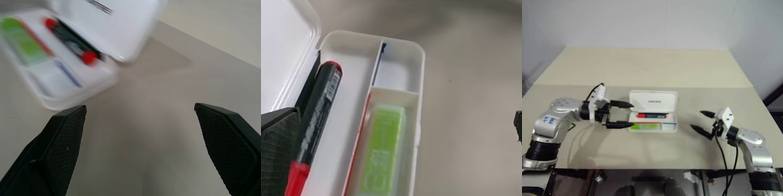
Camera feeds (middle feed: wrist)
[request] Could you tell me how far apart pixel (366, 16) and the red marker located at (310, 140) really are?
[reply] 0.156 m
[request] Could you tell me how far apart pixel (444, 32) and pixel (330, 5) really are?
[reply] 0.114 m
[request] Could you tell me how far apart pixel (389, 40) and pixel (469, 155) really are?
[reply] 0.112 m
